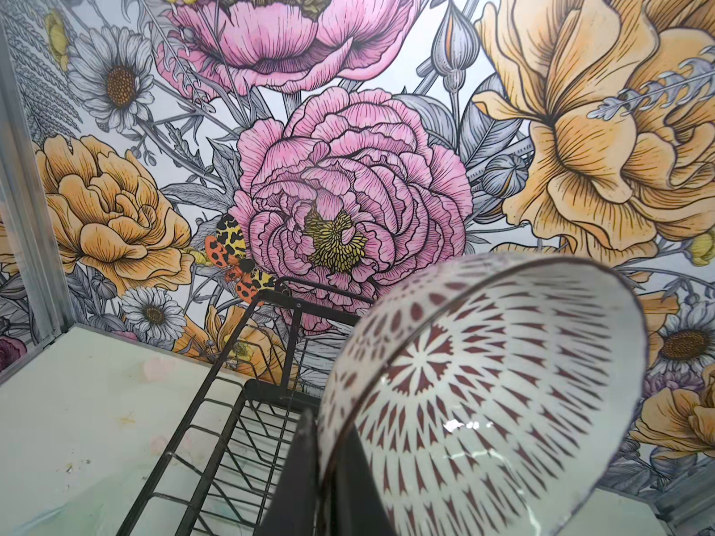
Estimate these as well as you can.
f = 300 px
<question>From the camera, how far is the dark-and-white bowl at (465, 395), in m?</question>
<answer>0.144</answer>
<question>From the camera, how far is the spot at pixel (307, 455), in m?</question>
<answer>0.073</answer>
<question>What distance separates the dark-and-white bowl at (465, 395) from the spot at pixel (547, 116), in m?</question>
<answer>0.339</answer>
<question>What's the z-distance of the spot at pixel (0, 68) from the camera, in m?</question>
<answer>0.336</answer>
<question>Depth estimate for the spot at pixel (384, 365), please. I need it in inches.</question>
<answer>2.7</answer>
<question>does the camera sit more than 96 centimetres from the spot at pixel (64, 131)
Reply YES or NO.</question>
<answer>NO</answer>
